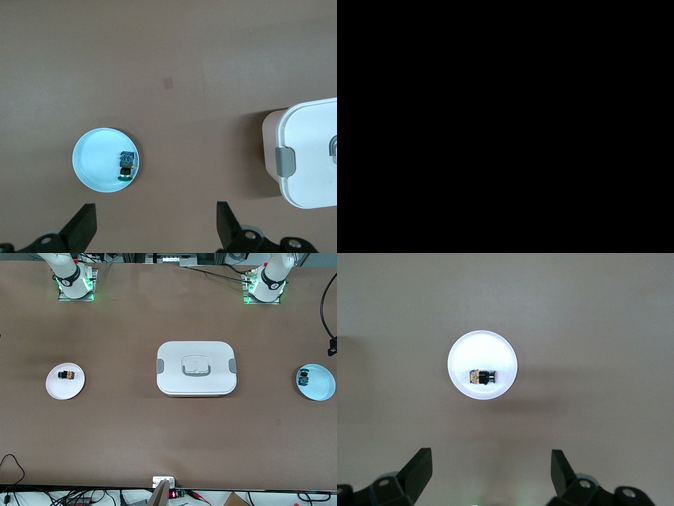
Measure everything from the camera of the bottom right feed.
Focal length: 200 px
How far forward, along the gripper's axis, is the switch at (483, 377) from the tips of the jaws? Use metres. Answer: 0.378 metres
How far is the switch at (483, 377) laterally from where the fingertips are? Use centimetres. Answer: 4.8 centimetres left
